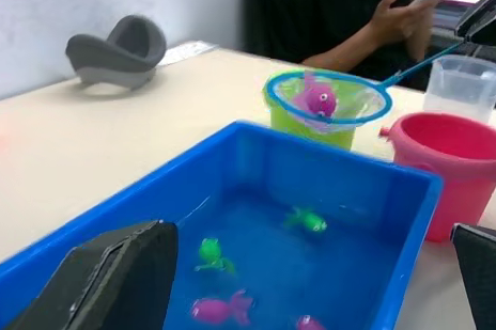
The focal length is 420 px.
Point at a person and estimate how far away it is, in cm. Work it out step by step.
Pixel: (359, 10)
Edge pixels: (244, 18), (431, 18)
Size in the image = 431 - 244 = 187 px
Actual size ≈ 44.5 cm
Depth = focal length × actual size / size in the image = 420 × 44.5 / 187 = 99.9 cm
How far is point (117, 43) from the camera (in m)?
0.656
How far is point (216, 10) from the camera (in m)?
0.892
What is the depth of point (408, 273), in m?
0.209
